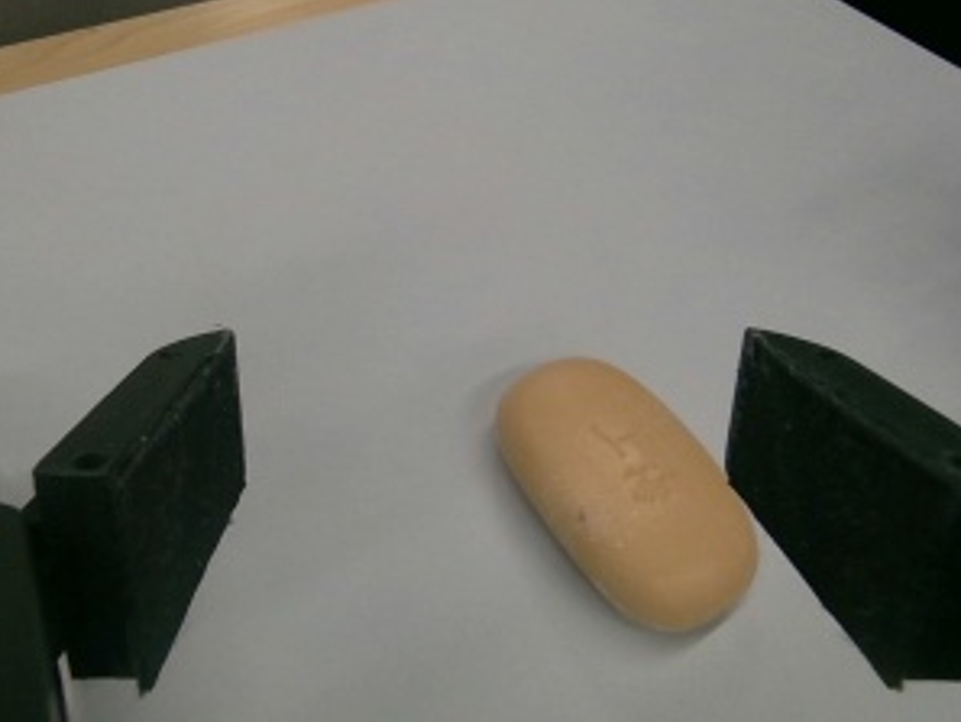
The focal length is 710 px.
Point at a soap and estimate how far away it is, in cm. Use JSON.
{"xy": [622, 490], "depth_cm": 20.4}
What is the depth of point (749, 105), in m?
0.374
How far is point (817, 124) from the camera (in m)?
0.367
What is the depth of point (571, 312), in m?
0.277
